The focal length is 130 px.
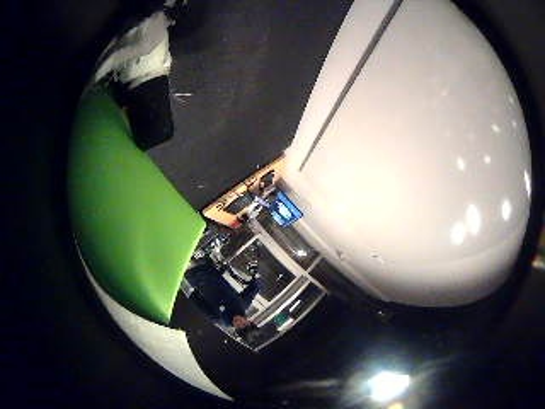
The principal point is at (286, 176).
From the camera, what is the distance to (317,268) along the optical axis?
219.8 cm

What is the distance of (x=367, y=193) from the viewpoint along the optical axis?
0.701 metres

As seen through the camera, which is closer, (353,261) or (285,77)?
(285,77)

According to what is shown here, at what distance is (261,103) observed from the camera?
1.308 feet

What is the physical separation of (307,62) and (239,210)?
3.776 feet

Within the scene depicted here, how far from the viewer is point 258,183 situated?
3.185 feet

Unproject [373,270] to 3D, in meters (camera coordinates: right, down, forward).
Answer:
(0.879, 1.140, 1.126)

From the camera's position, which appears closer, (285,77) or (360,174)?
(285,77)

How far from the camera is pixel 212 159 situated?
1.331 feet

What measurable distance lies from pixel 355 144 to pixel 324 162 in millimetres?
250

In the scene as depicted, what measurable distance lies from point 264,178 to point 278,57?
0.823 m

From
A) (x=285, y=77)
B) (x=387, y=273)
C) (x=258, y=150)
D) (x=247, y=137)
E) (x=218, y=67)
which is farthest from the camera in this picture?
(x=387, y=273)

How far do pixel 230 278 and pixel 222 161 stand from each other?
144.3 centimetres

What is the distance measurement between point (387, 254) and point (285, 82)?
138.7 centimetres

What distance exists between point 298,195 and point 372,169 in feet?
2.604

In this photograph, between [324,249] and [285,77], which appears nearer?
[285,77]

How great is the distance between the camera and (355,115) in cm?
51.8

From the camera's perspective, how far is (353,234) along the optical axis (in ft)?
3.326

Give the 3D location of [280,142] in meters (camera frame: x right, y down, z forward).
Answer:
(-0.104, -0.172, 0.725)

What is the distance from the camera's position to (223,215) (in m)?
0.891

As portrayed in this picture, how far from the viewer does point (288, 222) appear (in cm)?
154.8

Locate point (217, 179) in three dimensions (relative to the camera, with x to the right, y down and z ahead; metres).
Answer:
(-0.356, 0.033, 0.506)

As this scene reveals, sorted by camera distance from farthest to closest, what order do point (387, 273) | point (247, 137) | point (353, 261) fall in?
point (353, 261), point (387, 273), point (247, 137)
